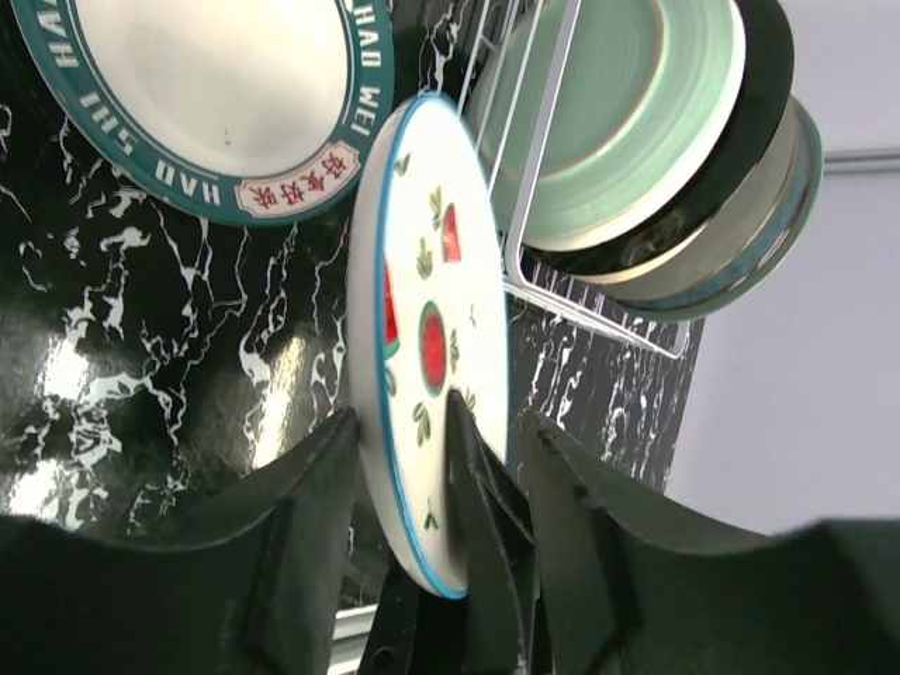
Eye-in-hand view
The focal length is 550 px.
Exercise: find the lateral displacement from the fingertips to the rack @ (521,287).
A) right by 0.047 m
B) left by 0.047 m
Answer: A)
In this picture, the pale green plate @ (654,71) is left of the gripper or right?
A) right
B) left
Answer: A)
What advance is still needed to bring the fingertips level with the pale green plate @ (654,71)?
A) 0.715 m
B) 0.492 m
C) 0.233 m
D) 0.339 m
Answer: C)
